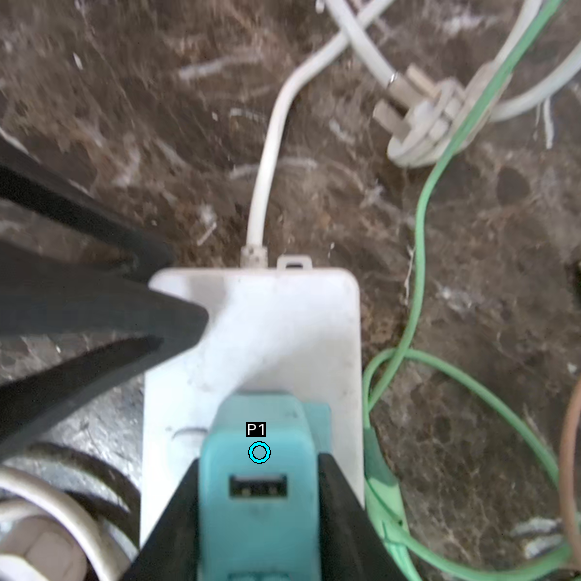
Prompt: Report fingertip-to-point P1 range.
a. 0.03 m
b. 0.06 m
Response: a. 0.03 m

